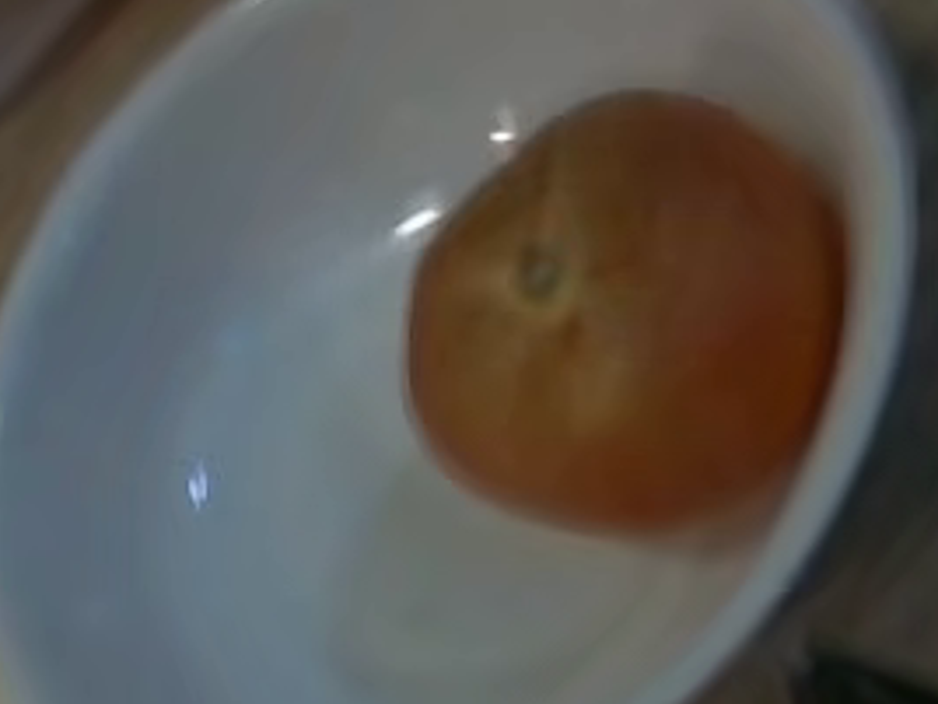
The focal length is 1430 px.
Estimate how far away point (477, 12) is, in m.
0.232
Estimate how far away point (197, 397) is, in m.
0.262
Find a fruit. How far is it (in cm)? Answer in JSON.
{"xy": [628, 309], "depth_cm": 18.0}
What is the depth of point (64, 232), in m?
0.252
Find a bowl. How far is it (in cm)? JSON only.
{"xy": [176, 499], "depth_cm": 25.7}
